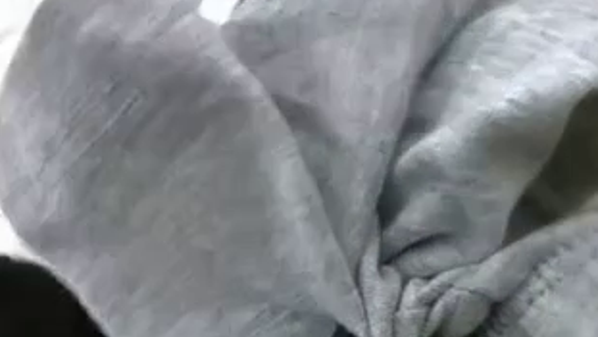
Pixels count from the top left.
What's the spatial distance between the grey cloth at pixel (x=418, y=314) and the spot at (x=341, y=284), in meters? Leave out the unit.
0.01
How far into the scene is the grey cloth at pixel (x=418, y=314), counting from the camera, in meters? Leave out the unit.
0.08
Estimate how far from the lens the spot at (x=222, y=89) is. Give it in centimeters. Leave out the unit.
10
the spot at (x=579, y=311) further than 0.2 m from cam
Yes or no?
No.
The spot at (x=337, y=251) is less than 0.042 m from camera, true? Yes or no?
No.
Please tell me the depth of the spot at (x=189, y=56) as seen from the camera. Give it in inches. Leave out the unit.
4
